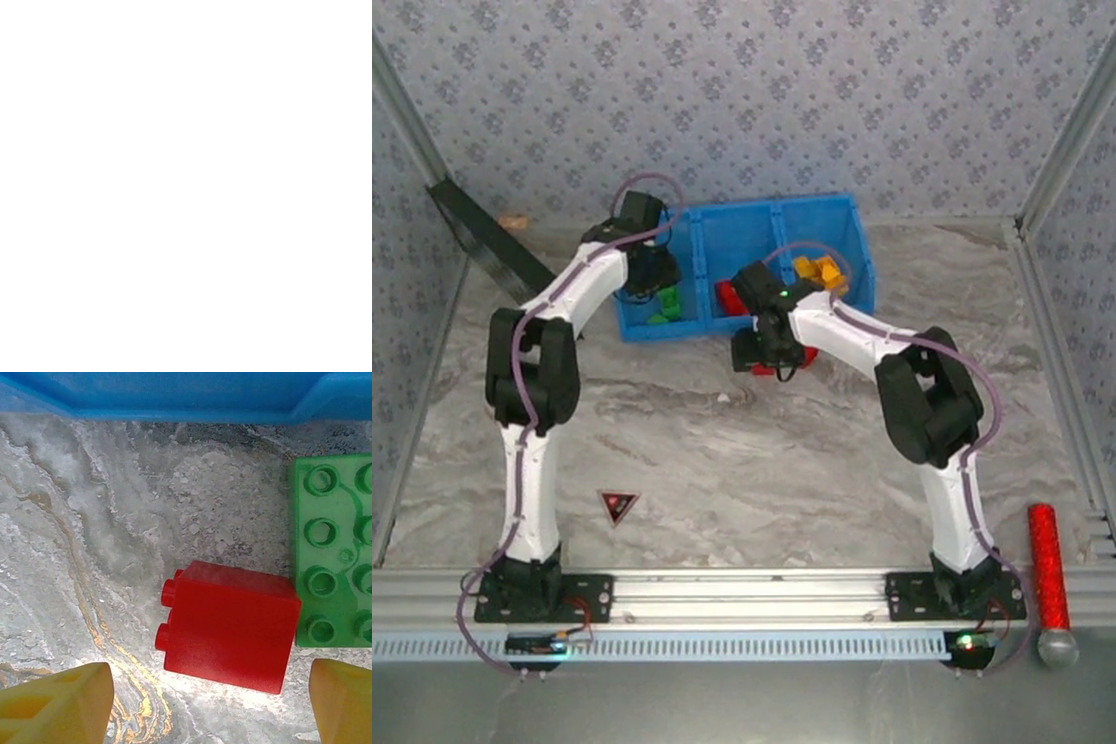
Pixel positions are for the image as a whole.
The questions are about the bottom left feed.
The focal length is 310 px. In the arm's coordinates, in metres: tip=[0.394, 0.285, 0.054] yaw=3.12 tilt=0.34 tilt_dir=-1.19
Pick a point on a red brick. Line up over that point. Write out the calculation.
Red brick: pixel (227, 626)
Spot straight below the gripper: (213, 670)
Error right in the picture: about 0.005 m
Error up in the picture: about 0.015 m
Picture right, in the arm's axes = (cos(yaw), sin(yaw)) = (cos(3.12), sin(3.12)) = (-1.000, 0.022)
Picture up, in the arm's axes = (-sin(yaw), cos(yaw)) = (-0.022, -1.000)
Move = error right * picture right + error up * picture up = 0.005 * (-1.000, 0.022) + 0.015 * (-0.022, -1.000) = (-0.005, -0.015) m
Target = tip + move = (0.394, 0.285) + (-0.005, -0.015) = (0.389, 0.270) m
Length of the move = sqrt((-0.005)^2 + (-0.015)^2) = 0.016 m
Lined up to begin with (within 0.02 m)? 0.016 < 0.02, so yes
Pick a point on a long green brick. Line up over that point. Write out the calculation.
Long green brick: pixel (346, 548)
Spot straight below the gripper: (213, 670)
Error right in the picture: about 0.041 m
Error up in the picture: about 0.038 m
Picture right, in the arm's axes = (cos(yaw), sin(yaw)) = (cos(3.12), sin(3.12)) = (-1.000, 0.022)
Picture up, in the arm's axes = (-sin(yaw), cos(yaw)) = (-0.022, -1.000)
Move = error right * picture right + error up * picture up = 0.041 * (-1.000, 0.022) + 0.038 * (-0.022, -1.000) = (-0.042, -0.037) m
Target = tip + move = (0.394, 0.285) + (-0.042, -0.037) = (0.352, 0.248) m
Length of the move = sqrt((-0.042)^2 + (-0.037)^2) = 0.056 m
Lined up to begin with (within 0.02 m)? 0.056 >= 0.02, so no
